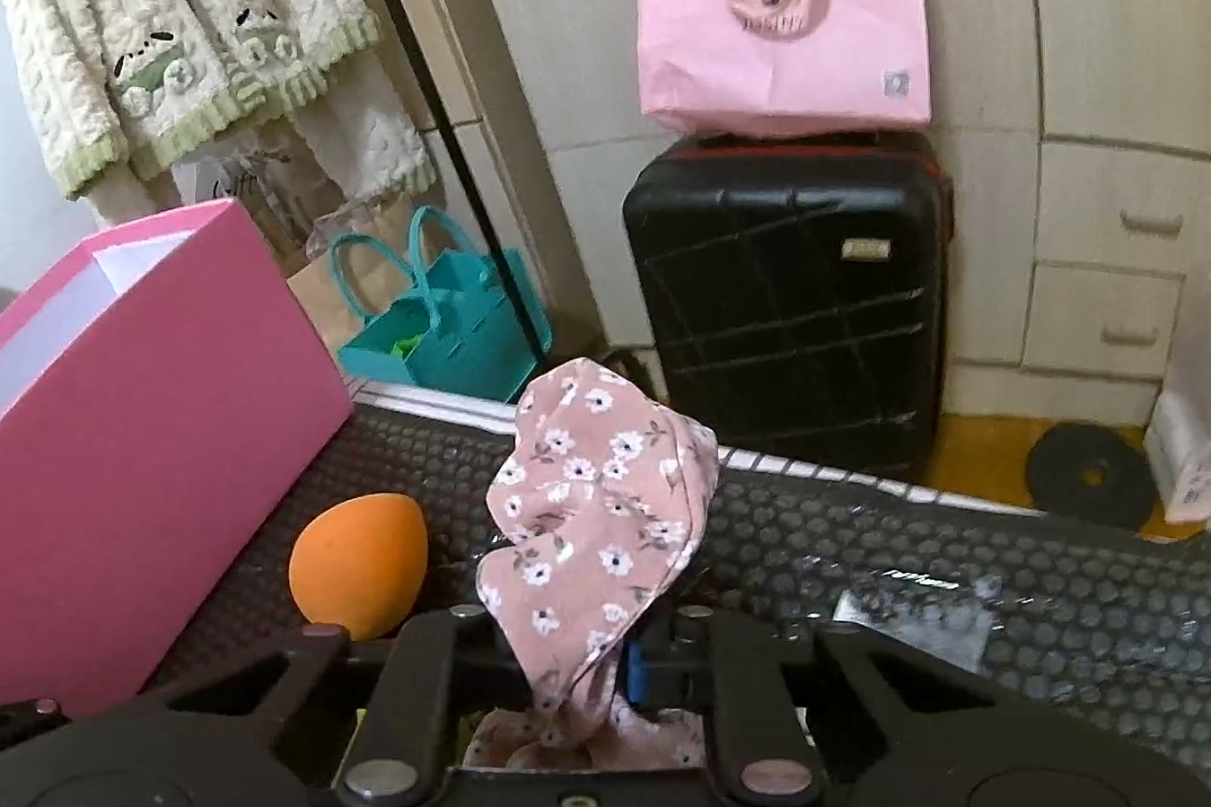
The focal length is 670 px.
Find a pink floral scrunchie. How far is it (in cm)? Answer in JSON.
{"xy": [601, 520], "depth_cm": 11.1}
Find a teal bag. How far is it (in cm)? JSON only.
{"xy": [443, 323], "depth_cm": 93.8}
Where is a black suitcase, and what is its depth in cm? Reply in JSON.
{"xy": [784, 296], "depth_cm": 69.1}
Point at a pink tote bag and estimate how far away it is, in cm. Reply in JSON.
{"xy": [784, 19], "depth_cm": 56.3}
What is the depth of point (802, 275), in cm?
66.3
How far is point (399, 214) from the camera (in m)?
1.127
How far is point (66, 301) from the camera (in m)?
0.310
